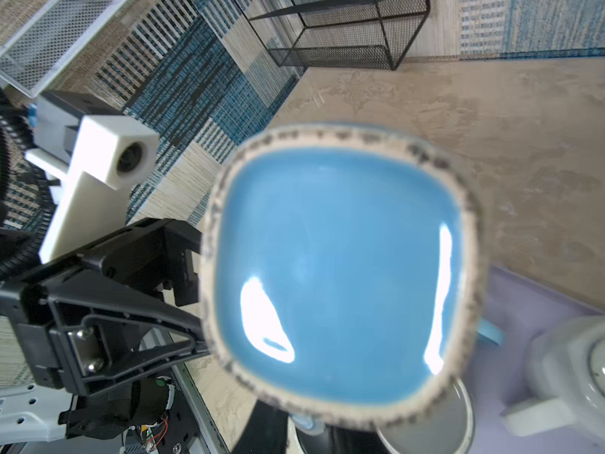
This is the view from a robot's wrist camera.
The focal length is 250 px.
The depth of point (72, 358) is 0.136m.
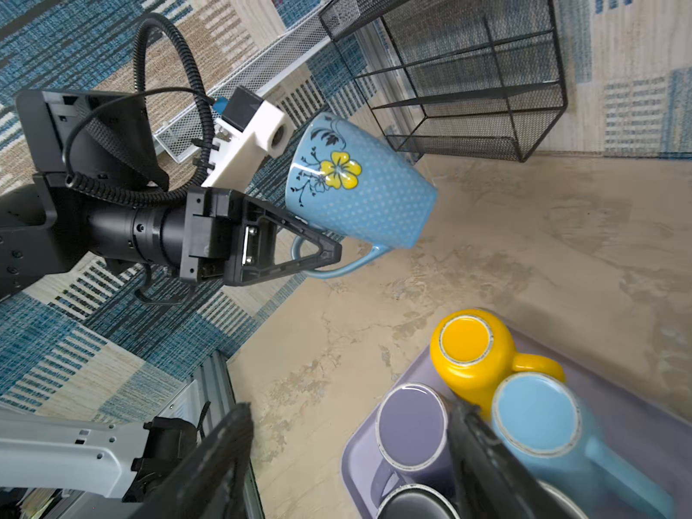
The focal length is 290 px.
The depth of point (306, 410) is 0.465m.
